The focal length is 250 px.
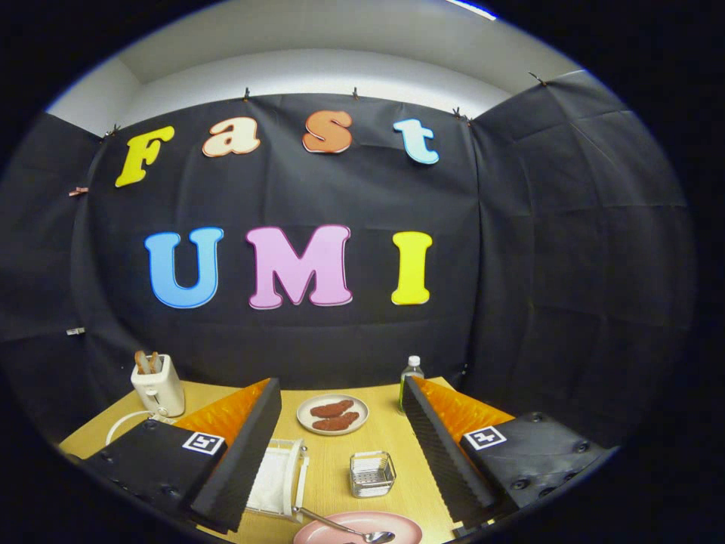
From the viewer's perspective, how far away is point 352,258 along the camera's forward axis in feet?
2.727

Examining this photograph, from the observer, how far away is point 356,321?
2.738 ft

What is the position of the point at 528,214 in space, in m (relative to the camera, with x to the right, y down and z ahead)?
(0.650, -0.263, 0.783)

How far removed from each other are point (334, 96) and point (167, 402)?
1.393 meters

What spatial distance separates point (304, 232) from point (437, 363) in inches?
31.23

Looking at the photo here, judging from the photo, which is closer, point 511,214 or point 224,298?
point 224,298

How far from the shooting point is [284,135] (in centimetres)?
75.2

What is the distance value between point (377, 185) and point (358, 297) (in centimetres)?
46.6

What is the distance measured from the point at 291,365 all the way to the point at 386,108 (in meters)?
1.259

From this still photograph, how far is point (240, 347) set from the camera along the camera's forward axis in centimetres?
72.8

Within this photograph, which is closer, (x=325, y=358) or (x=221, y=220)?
(x=221, y=220)

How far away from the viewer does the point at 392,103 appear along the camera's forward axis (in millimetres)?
874

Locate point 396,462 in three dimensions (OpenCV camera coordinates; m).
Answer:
(0.089, 0.475, 0.379)

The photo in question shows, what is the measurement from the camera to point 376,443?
0.454 meters

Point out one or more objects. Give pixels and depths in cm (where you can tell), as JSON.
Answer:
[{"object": "pink plate", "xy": [375, 523]}, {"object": "wooden table", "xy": [383, 446], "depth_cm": 44.4}, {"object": "small clear basket", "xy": [372, 473]}, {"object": "white toaster", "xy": [157, 385], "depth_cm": 40.1}, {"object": "white dish rack", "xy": [278, 480]}, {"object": "pale dish", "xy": [331, 415], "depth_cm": 55.6}]

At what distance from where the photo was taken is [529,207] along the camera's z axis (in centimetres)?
77.5

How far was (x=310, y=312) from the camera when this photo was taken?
2.601 ft
